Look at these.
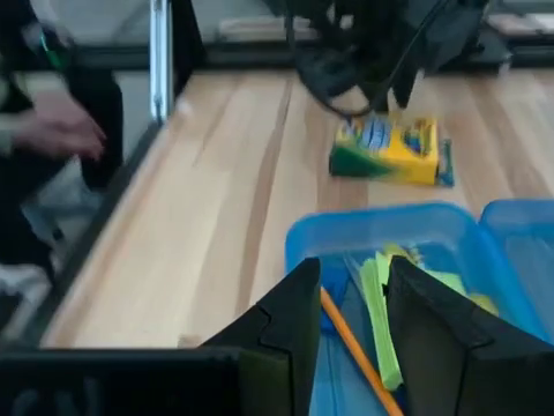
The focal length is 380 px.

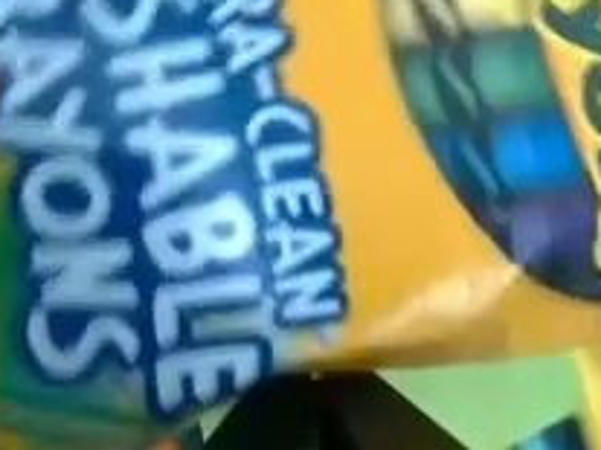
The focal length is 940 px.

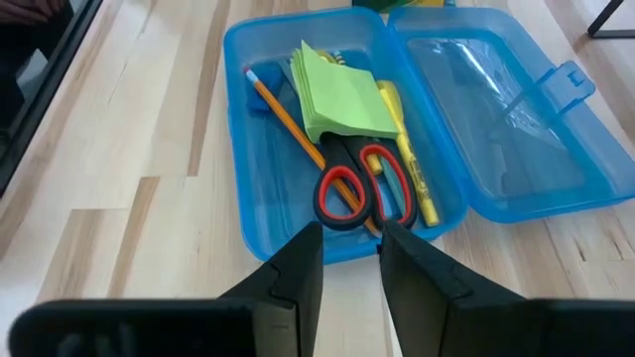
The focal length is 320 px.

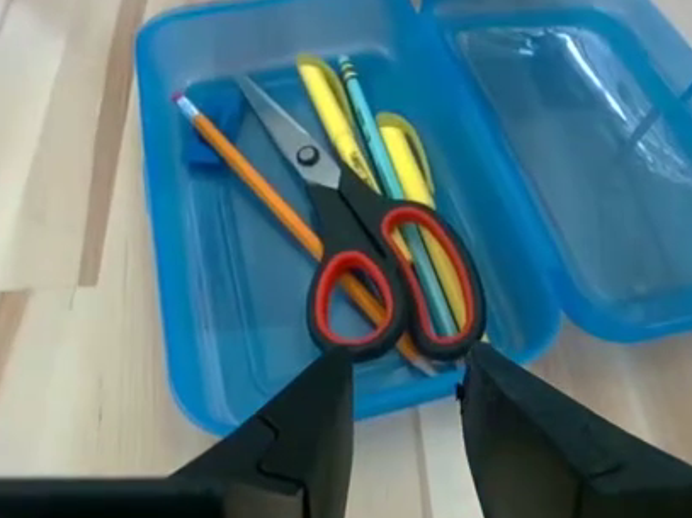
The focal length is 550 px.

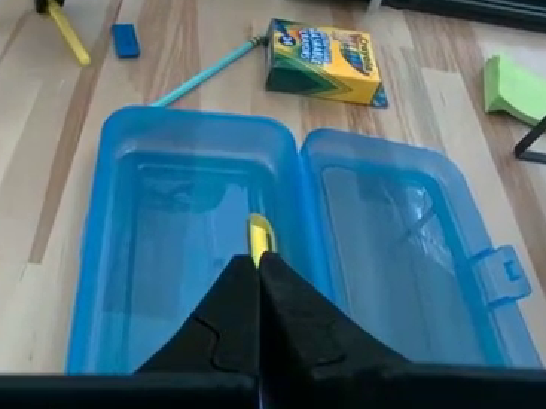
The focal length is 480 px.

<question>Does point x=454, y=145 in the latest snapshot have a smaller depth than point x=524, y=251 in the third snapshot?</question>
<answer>No</answer>
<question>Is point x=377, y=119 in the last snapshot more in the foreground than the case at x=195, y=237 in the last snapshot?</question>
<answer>No</answer>
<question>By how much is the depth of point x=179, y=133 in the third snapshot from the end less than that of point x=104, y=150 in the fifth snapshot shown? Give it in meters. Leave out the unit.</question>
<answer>0.054</answer>
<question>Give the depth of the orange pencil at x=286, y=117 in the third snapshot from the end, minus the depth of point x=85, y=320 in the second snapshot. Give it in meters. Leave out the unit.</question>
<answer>0.184</answer>
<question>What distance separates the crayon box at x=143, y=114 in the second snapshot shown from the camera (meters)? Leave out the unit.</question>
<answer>0.082</answer>
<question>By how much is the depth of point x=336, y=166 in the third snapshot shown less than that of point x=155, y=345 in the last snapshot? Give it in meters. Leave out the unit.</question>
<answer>0.048</answer>
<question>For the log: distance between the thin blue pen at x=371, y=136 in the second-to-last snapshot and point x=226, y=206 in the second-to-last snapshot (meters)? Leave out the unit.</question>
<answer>0.079</answer>
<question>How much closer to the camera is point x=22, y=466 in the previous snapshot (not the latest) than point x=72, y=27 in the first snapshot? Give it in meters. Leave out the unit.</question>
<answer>0.363</answer>
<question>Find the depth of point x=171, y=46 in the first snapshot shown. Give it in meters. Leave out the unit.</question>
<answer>0.483</answer>
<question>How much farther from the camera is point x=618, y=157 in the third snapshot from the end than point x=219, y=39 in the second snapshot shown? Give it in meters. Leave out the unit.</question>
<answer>0.170</answer>
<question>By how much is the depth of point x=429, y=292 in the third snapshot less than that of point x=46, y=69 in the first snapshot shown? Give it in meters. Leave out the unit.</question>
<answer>0.497</answer>
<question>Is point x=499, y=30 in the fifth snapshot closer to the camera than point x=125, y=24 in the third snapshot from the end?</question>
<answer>No</answer>
